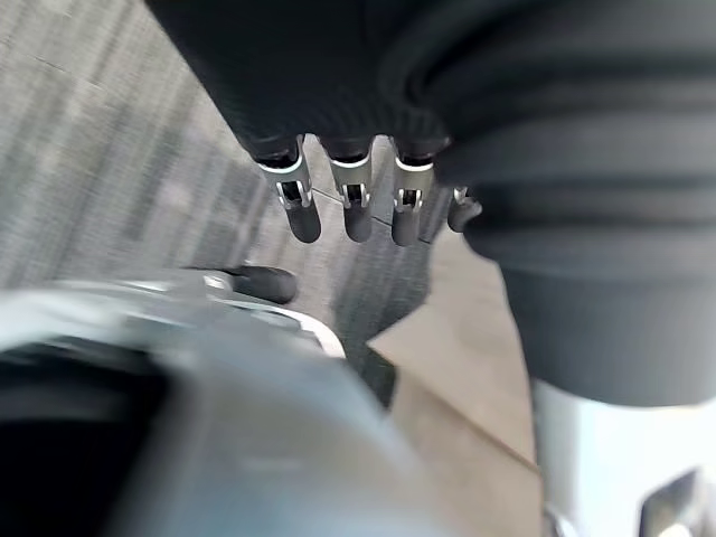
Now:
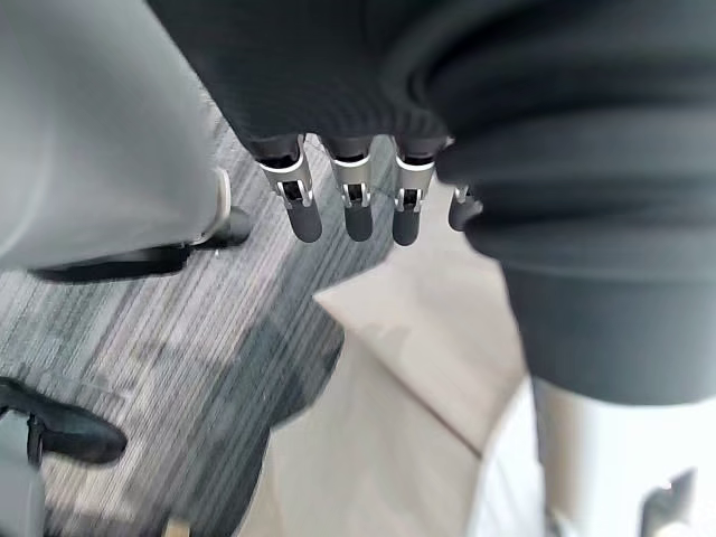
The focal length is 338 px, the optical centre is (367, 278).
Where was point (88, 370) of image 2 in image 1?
hidden
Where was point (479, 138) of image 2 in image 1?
on the gripper
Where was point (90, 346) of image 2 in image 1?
hidden
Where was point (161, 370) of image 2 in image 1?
hidden
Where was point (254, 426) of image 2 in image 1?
hidden
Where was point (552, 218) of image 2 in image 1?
on the gripper
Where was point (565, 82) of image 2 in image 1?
on the gripper
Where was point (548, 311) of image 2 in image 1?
on the gripper
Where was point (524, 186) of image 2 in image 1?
on the gripper
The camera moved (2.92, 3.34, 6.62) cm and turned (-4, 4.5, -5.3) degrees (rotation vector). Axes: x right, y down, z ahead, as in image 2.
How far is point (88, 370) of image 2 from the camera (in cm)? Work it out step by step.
Same point in image 1: hidden, so can't triangulate
Depth ≈ 51.1 cm
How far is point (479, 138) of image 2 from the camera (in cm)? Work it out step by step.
Same point in image 1: it moves with the camera, so can't triangulate
Depth ≈ 5.3 cm
